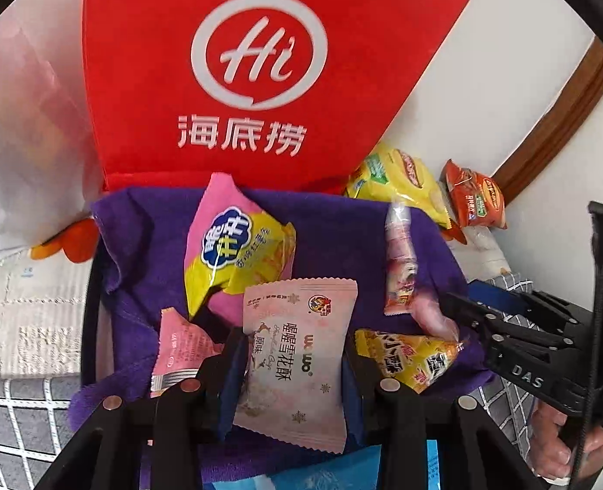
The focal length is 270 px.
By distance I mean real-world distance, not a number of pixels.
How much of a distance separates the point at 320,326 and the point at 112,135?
0.186 m

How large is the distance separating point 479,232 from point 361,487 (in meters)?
0.460

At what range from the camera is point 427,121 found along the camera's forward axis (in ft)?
1.094

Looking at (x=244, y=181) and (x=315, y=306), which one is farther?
(x=244, y=181)

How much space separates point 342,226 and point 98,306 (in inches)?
8.73

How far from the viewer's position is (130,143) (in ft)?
0.510

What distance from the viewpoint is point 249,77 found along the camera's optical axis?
0.144m

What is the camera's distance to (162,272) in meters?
0.184

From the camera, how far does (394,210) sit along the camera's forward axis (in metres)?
0.259

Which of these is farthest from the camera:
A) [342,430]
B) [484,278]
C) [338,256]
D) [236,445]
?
[484,278]

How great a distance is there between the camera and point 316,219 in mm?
251

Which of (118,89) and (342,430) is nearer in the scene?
(342,430)

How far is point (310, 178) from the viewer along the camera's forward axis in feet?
0.755

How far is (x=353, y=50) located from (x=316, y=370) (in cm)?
18.3

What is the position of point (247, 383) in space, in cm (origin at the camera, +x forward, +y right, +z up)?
(9.5, -2.1, -5.5)

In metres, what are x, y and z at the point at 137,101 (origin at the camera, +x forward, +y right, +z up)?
(0.132, -0.105, 0.097)

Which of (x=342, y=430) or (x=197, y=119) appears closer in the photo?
(x=342, y=430)

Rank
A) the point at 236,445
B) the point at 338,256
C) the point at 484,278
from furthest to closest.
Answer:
the point at 484,278
the point at 338,256
the point at 236,445

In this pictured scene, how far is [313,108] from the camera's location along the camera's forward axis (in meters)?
0.174

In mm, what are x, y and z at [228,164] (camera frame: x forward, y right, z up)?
(199, -57, 64)

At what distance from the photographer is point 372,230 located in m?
0.270

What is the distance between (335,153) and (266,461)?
223 mm

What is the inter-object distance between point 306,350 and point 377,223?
0.656ft
